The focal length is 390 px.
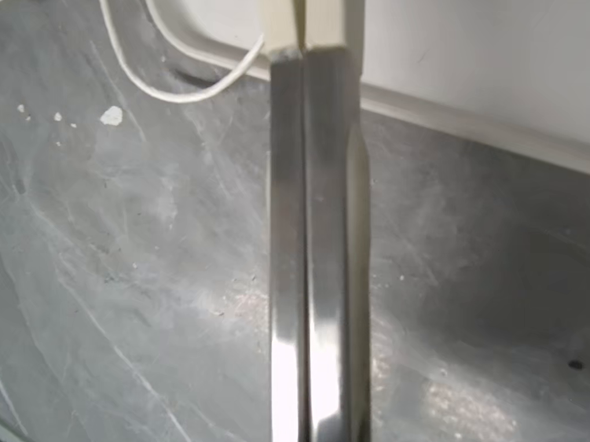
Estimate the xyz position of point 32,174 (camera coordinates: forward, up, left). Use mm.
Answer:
(222, 23, 141)

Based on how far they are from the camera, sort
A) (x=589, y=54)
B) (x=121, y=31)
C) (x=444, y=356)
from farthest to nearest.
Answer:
(x=121, y=31) → (x=444, y=356) → (x=589, y=54)

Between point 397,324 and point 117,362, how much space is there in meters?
0.149

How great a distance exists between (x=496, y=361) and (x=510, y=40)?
0.102 m

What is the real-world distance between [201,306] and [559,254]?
146mm

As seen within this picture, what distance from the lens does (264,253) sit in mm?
169

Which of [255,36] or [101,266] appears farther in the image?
[101,266]

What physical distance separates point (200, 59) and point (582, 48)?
141 mm

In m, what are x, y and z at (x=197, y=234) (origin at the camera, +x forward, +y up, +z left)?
(0.182, -0.006, 0.044)

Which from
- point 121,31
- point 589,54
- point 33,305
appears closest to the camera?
point 589,54

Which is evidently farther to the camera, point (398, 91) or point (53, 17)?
point (53, 17)

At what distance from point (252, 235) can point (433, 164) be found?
7.8cm

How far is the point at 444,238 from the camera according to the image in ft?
0.460

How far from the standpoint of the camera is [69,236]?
0.702 ft

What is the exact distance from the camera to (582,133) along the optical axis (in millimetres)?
121

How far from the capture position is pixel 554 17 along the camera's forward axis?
12.3 centimetres

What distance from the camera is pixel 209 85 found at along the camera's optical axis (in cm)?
17.5

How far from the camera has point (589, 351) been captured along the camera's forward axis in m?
0.124

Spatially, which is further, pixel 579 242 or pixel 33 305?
pixel 33 305

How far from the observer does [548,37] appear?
0.406 feet

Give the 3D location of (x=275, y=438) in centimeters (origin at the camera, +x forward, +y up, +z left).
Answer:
(6.7, -3.7, 0.3)

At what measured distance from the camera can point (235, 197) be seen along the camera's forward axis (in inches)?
6.82

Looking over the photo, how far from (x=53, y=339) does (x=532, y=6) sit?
10.47 inches
